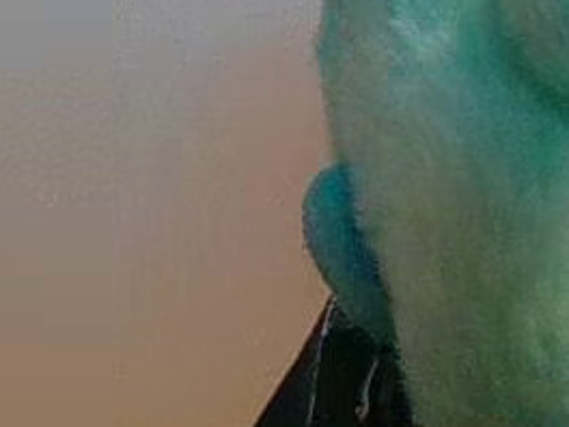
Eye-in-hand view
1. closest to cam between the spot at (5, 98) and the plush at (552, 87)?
Pretty sure it's the plush at (552, 87).
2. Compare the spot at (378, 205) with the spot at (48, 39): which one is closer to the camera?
The spot at (378, 205).
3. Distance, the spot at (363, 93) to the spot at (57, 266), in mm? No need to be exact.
I'd say 293 mm.
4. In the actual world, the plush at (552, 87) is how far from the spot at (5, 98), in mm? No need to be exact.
About 270 mm apart.
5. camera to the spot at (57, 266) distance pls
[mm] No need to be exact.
Estimated at 342 mm.
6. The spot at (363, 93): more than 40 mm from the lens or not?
Yes
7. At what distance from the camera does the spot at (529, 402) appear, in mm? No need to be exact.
Close to 61 mm.
